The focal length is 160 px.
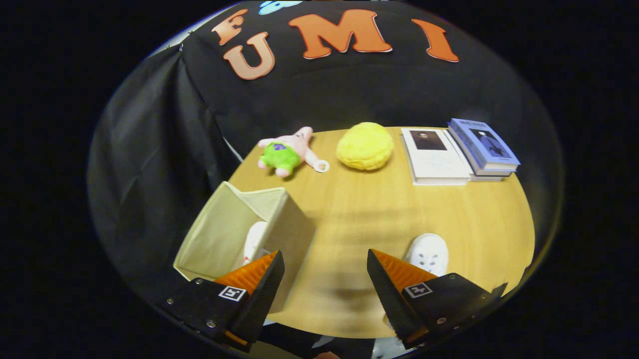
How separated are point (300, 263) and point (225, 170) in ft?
2.90

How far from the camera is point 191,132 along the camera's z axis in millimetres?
660

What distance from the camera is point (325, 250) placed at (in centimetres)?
32.2

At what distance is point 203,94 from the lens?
0.64m

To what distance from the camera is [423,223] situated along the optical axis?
30.0cm

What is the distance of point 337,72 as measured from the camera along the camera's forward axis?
0.52m

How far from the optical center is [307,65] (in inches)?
19.99

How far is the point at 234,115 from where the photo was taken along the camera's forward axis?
78.3 centimetres

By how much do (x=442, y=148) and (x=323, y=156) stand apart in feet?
1.33

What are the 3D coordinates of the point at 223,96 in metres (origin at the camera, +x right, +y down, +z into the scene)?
(-0.577, -0.595, 0.674)

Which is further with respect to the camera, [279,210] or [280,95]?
[280,95]

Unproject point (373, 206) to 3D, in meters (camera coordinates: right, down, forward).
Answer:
(0.117, 0.054, 0.369)

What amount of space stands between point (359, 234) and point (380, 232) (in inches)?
1.74

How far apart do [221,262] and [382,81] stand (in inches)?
34.12

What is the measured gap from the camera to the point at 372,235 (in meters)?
0.32

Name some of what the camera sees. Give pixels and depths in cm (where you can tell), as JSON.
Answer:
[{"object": "beige fabric storage box", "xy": [279, 227], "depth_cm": 23.0}, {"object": "white book", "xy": [435, 155], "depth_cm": 38.5}, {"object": "yellow round plush", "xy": [364, 145], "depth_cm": 39.2}, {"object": "blue book", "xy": [482, 145]}, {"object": "white shoe", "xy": [254, 241]}, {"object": "table", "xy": [359, 209], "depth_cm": 37.6}]

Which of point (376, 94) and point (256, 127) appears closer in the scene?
point (376, 94)

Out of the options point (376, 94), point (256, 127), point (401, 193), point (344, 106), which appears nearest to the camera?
point (401, 193)
